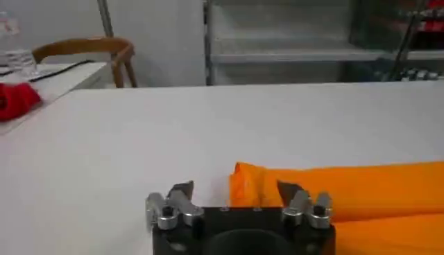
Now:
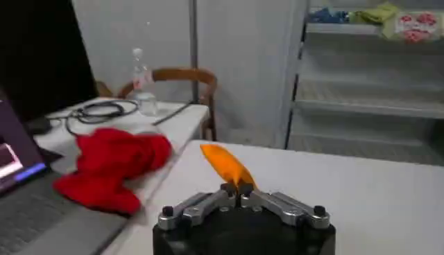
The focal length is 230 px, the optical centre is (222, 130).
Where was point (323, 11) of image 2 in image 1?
out of view
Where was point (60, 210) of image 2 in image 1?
out of view
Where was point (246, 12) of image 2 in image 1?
out of view
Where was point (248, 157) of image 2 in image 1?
[136, 96]
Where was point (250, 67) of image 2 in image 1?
[169, 32]
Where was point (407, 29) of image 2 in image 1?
out of view
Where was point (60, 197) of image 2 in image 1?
out of view
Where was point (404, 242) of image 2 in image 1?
[273, 138]
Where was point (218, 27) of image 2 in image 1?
out of view
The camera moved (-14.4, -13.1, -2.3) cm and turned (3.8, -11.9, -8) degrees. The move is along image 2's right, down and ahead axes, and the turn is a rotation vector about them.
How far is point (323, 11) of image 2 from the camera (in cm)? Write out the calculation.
In image 1: out of view, so can't triangulate
Estimated depth ≈ 107.0 cm
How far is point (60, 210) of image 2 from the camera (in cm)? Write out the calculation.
In image 1: out of view, so can't triangulate
Estimated depth ≈ 39.4 cm
